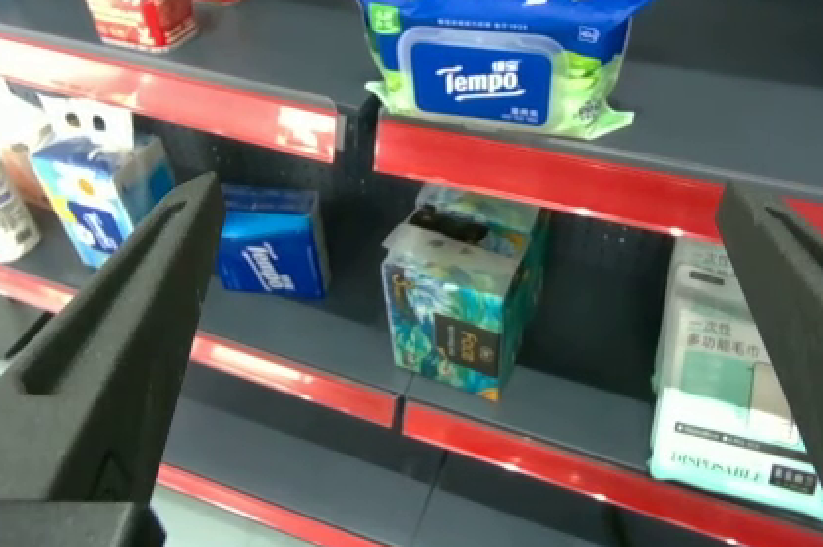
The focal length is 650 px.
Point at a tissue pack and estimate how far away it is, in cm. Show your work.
Pixel: (272, 250)
Edges: (270, 292), (279, 189)
Apparent size = √((279 − 270)² + (292 − 189)²) = 103 px
Actual size ≈ 13.3 cm
Distance = focal length × actual size / apparent size = 650 × 13.3 / 103 = 83.9 cm
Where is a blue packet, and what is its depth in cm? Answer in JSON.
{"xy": [495, 50], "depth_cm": 41.7}
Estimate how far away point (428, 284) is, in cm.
64.2
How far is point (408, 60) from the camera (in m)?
0.441
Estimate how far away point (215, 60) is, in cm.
52.5
